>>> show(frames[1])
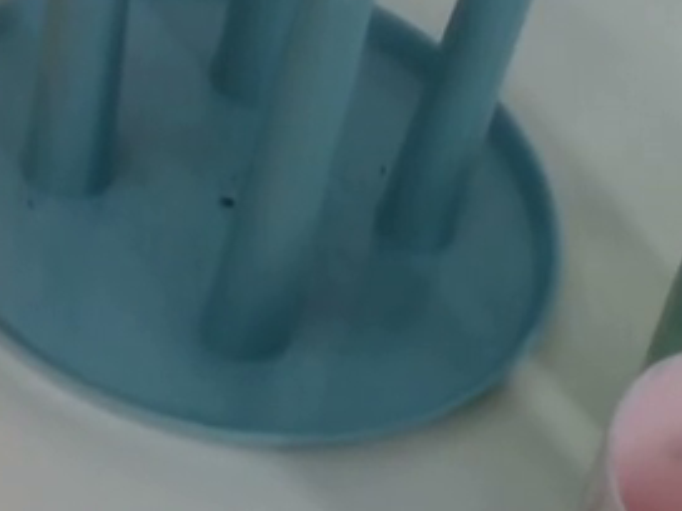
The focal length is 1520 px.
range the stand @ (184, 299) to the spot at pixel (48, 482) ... 7 centimetres
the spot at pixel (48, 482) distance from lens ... 37 centimetres
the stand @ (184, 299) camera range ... 42 centimetres
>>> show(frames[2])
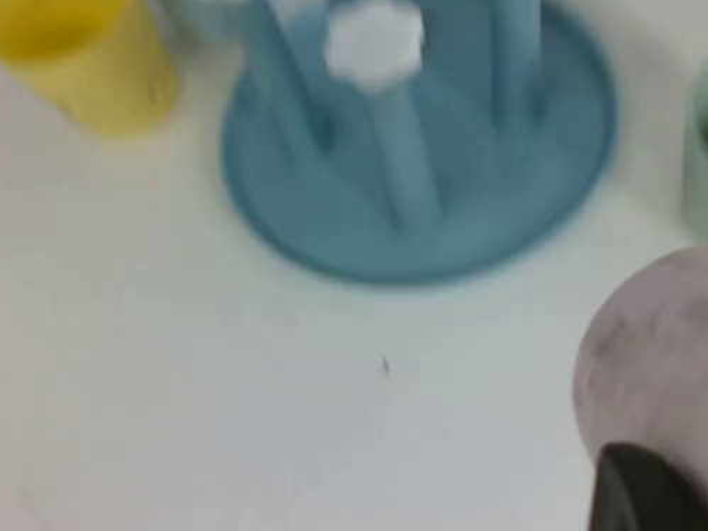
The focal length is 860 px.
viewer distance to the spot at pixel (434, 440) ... 36 centimetres
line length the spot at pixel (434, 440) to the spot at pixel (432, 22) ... 22 centimetres
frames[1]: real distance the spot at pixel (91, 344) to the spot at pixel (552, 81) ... 21 centimetres
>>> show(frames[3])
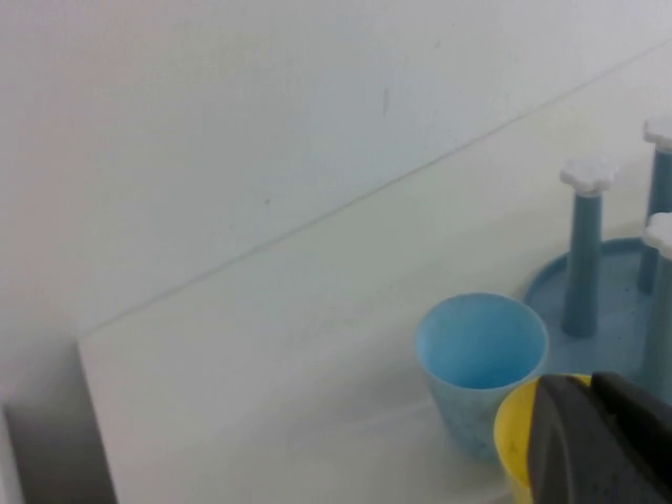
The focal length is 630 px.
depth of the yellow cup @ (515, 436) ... 36 centimetres
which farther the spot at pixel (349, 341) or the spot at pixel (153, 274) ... the spot at pixel (153, 274)
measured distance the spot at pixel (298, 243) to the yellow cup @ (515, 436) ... 34 centimetres
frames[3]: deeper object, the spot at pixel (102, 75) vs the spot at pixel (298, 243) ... the spot at pixel (298, 243)
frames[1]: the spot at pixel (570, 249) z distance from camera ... 48 centimetres
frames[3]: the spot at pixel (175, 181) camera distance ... 58 centimetres
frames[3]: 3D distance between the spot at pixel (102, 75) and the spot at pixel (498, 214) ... 37 centimetres
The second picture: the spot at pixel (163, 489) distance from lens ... 37 centimetres
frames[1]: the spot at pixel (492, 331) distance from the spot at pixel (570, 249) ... 5 centimetres
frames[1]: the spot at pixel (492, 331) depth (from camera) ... 44 centimetres
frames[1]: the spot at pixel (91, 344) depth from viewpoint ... 40 centimetres
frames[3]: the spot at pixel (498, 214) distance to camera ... 61 centimetres
